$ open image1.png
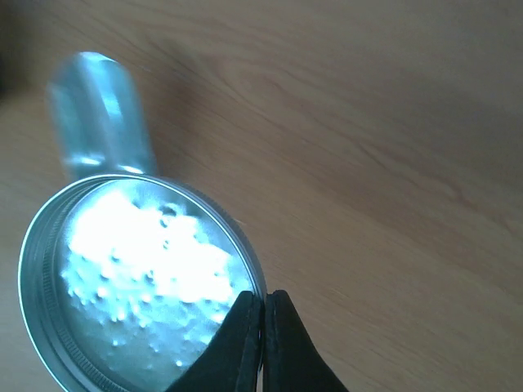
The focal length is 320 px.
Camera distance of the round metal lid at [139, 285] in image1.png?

108 mm

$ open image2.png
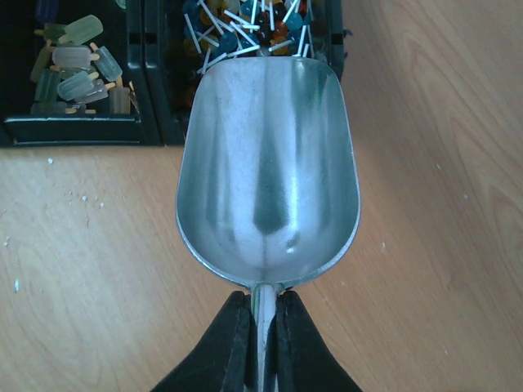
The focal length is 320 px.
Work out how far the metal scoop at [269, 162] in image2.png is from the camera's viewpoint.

116 mm

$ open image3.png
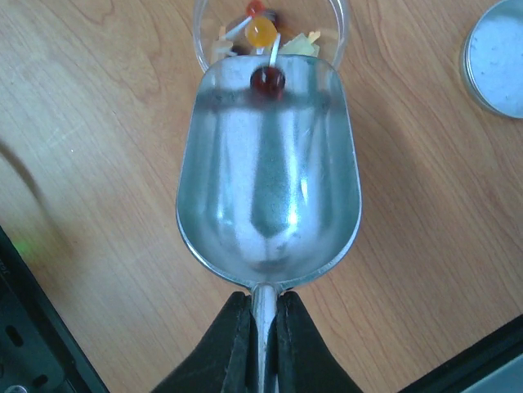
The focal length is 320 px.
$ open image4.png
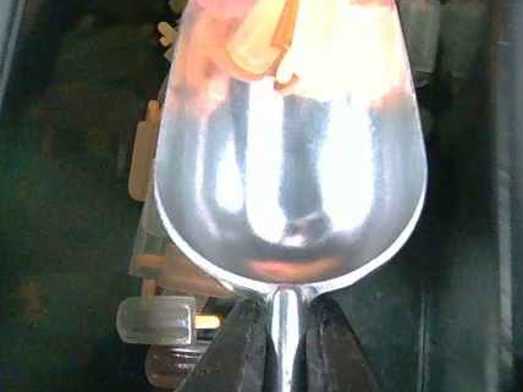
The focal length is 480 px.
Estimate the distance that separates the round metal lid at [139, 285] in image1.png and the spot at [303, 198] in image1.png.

161 mm

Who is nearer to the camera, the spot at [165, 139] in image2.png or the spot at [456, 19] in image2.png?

the spot at [165, 139] in image2.png

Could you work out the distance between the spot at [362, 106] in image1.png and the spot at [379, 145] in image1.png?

34 mm

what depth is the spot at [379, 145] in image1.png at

245 mm

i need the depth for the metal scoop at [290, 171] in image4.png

109 mm

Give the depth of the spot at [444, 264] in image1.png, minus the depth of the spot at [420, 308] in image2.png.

-43 mm

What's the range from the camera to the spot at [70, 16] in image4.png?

125 mm

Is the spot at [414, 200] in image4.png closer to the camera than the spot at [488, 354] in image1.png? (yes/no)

yes

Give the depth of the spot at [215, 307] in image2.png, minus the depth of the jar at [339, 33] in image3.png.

37 mm

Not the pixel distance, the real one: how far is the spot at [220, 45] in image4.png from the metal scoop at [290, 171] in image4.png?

39 mm

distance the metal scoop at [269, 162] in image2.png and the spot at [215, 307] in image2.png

188 mm

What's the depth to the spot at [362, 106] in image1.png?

250 mm

